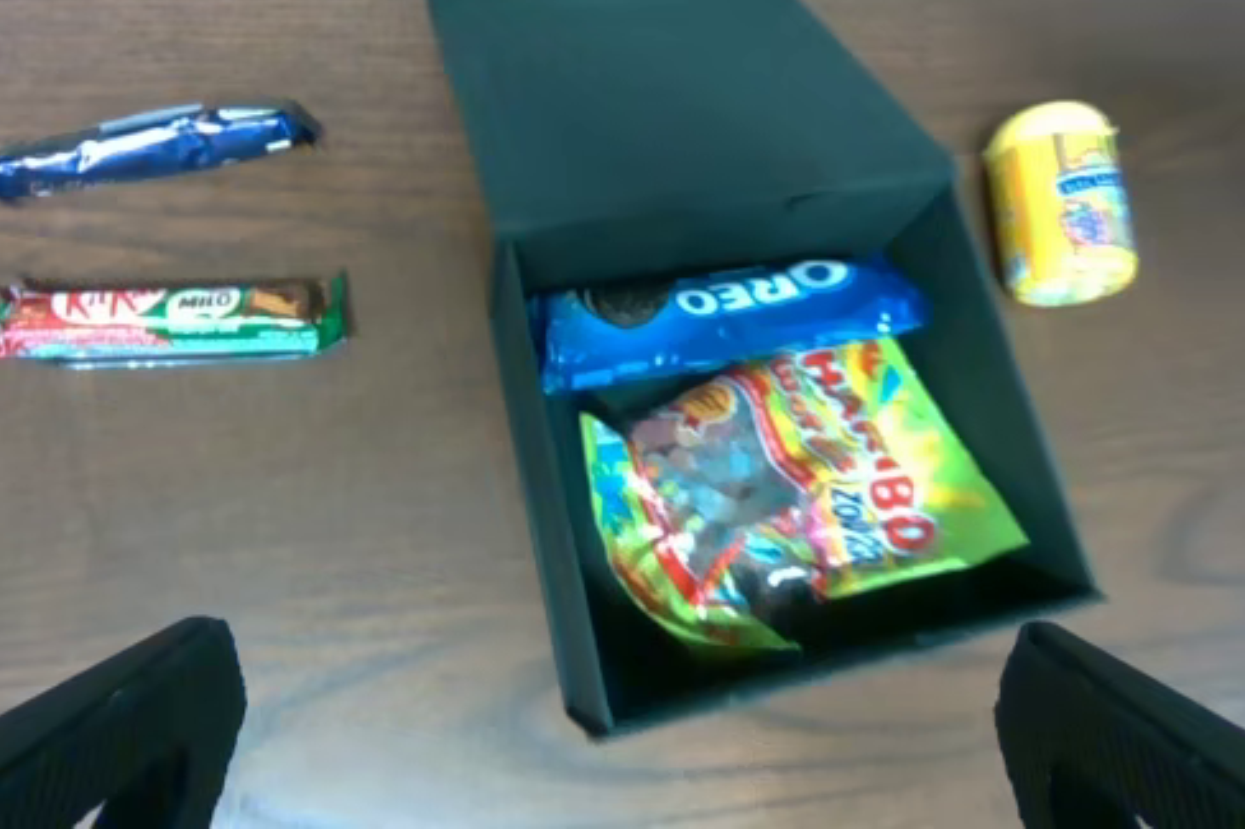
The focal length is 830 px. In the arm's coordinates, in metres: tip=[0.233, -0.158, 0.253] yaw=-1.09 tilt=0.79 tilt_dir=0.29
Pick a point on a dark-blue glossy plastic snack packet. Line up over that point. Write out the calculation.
Dark-blue glossy plastic snack packet: pixel (184, 139)
Where the gripper would land: (486, 645)
Gap right in the picture ≈ -0.144 m
Gap up in the picture ≈ 0.205 m
Picture right, in the arm's axes = (cos(yaw), sin(yaw)) = (cos(-1.09), sin(-1.09)) = (0.462, -0.887)
Picture up, in the arm's axes = (-sin(yaw), cos(yaw)) = (0.887, 0.462)
Move = gap right · picture right + gap up · picture up = -0.144 · (0.462, -0.887) + 0.205 · (0.887, 0.462) = (0.115, 0.222) m
Goal = tip + move = (0.233, -0.158) + (0.115, 0.222) = (0.348, 0.064) m
Length of the move = √(0.115² + 0.222²) = 0.250 m
Lined up before moving (within 0.02 m)? 0.250 ≥ 0.02, so no
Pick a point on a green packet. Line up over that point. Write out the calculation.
Green packet: pixel (792, 488)
Where the gripper would land: (486, 645)
Gap right in the picture ≈ 0.120 m
Gap up in the picture ≈ 0.064 m
Picture right, in the arm's axes = (cos(yaw), sin(yaw)) = (cos(-1.09), sin(-1.09)) = (0.462, -0.887)
Picture up, in the arm's axes = (-sin(yaw), cos(yaw)) = (0.887, 0.462)
Move = gap right · picture right + gap up · picture up = 0.120 · (0.462, -0.887) + 0.064 · (0.887, 0.462) = (0.112, -0.077) m
Goal = tip + move = (0.233, -0.158) + (0.112, -0.077) = (0.345, -0.235) m
Length of the move = √(0.112² + (-0.077)²) = 0.136 m
Lined up before moving (within 0.02 m)? 0.136 ≥ 0.02, so no
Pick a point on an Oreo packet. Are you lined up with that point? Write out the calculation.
Oreo packet: pixel (626, 332)
Where the gripper would land: (486, 645)
Gap right in the picture ≈ 0.046 m
Gap up in the picture ≈ 0.124 m
Picture right, in the arm's axes = (cos(yaw), sin(yaw)) = (cos(-1.09), sin(-1.09)) = (0.462, -0.887)
Picture up, in the arm's axes = (-sin(yaw), cos(yaw)) = (0.887, 0.462)
Move = gap right · picture right + gap up · picture up = 0.046 · (0.462, -0.887) + 0.124 · (0.887, 0.462) = (0.131, 0.016) m
Goal = tip + move = (0.233, -0.158) + (0.131, 0.016) = (0.364, -0.142) m
Length of the move = √(0.131² + 0.016²) = 0.132 m
Lined up (within 0.02 m)? 0.132 ≥ 0.02, so no
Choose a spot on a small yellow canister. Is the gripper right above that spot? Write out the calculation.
Small yellow canister: pixel (1070, 256)
Where the gripper would land: (486, 645)
Gap right in the picture ≈ 0.256 m
Gap up in the picture ≈ 0.175 m
Picture right, in the arm's axes = (cos(yaw), sin(yaw)) = (cos(-1.09), sin(-1.09)) = (0.462, -0.887)
Picture up, in the arm's axes = (-sin(yaw), cos(yaw)) = (0.887, 0.462)
Move = gap right · picture right + gap up · picture up = 0.256 · (0.462, -0.887) + 0.175 · (0.887, 0.462) = (0.273, -0.146) m
Goal = tip + move = (0.233, -0.158) + (0.273, -0.146) = (0.506, -0.304) m
Length of the move = √(0.273² + (-0.146)²) = 0.310 m
Lined up (within 0.02 m)? 0.310 ≥ 0.02, so no
